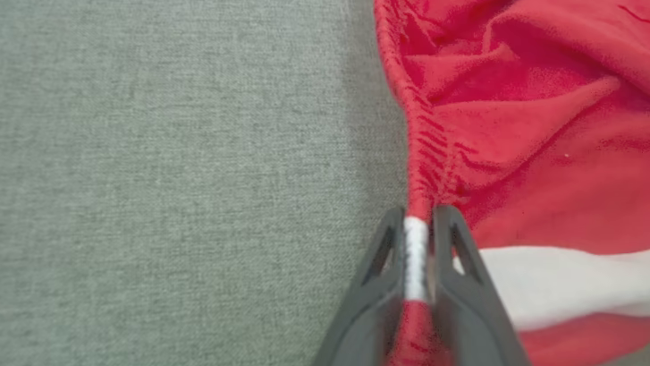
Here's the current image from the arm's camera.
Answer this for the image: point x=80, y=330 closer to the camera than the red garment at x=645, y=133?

yes

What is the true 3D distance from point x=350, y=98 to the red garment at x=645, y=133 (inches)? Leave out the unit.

4.7

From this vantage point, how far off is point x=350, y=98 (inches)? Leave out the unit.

6.7

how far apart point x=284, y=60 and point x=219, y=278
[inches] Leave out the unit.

3.5

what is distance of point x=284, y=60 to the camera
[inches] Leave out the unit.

7.0

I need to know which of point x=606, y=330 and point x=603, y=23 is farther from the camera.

point x=603, y=23

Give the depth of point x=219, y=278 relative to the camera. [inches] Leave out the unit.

5.3

